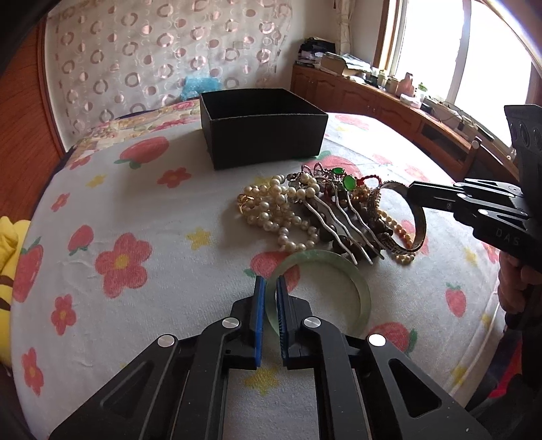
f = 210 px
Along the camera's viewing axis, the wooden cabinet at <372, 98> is 1147mm out.
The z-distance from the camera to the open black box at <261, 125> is 182mm.
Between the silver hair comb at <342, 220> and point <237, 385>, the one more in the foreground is point <237, 385>.
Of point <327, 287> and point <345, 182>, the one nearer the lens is point <327, 287>.
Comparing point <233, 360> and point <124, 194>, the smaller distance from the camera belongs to point <233, 360>.
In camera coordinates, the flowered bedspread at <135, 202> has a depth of 170mm.
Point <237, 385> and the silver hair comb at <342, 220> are 140mm apart.
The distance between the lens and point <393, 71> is 1273mm.
